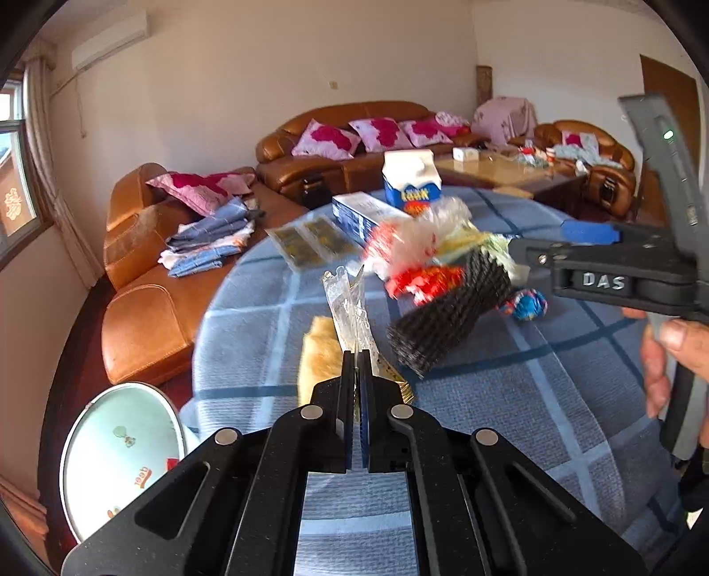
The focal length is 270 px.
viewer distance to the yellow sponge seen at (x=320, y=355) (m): 0.19
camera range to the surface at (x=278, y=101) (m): 2.10
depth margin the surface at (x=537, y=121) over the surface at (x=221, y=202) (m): 1.30
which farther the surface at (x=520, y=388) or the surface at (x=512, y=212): surface at (x=512, y=212)
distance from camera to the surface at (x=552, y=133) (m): 2.33
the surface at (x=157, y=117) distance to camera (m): 1.57
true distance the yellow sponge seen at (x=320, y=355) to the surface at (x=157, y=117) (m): 2.73
